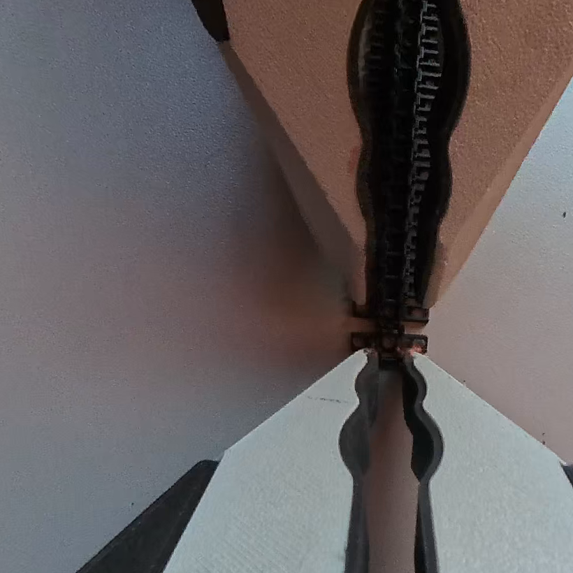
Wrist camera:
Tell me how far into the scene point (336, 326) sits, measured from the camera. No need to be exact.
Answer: 16 cm
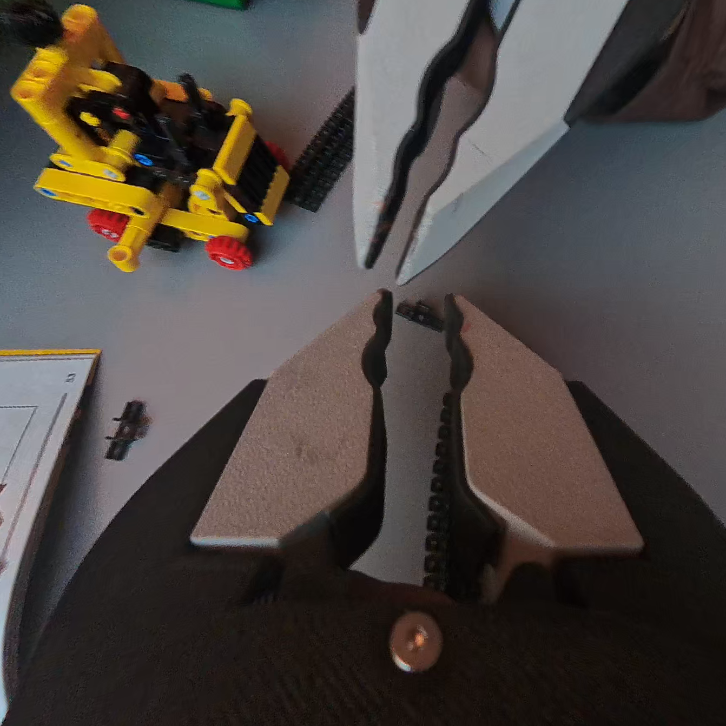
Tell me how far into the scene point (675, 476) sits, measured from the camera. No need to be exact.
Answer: 7 cm
